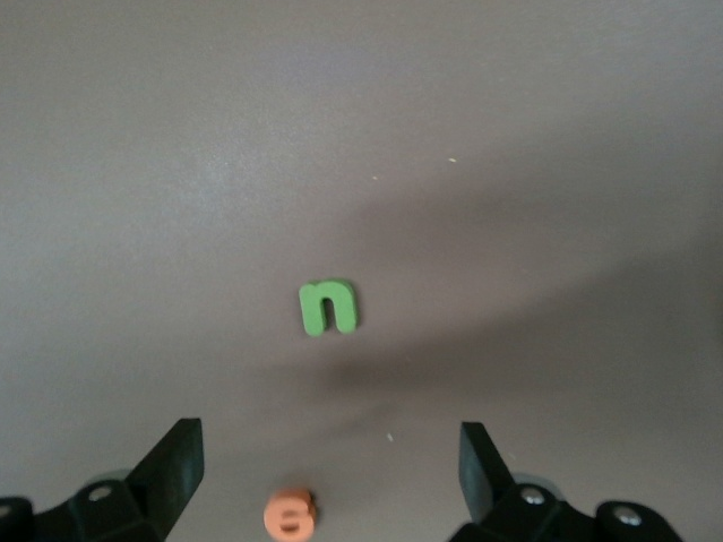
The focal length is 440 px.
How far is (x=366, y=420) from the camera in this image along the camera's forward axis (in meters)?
0.212

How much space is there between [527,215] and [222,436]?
18.1 cm

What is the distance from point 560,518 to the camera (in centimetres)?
9.9

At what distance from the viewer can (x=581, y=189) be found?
18.4cm

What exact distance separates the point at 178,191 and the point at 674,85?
21.4 cm

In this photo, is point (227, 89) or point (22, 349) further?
point (22, 349)

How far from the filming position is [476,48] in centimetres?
17.7

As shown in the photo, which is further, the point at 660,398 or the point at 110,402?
the point at 110,402

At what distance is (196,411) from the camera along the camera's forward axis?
0.718 feet

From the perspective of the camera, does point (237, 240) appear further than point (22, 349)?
No

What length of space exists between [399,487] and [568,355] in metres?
0.104

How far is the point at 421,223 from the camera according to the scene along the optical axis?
192 mm

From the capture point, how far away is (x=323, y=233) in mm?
197

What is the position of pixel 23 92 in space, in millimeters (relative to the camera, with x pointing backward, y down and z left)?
(-196, -80, 152)

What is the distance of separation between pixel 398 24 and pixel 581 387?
7.02 inches

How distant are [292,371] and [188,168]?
105 mm

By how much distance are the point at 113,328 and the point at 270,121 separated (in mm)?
127

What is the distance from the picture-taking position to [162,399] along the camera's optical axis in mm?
219

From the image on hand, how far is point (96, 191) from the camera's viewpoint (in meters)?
0.202

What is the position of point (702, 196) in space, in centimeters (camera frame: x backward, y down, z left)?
(-18.0, -3.1, -14.2)

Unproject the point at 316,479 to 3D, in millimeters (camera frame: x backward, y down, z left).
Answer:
(-220, 105, 23)
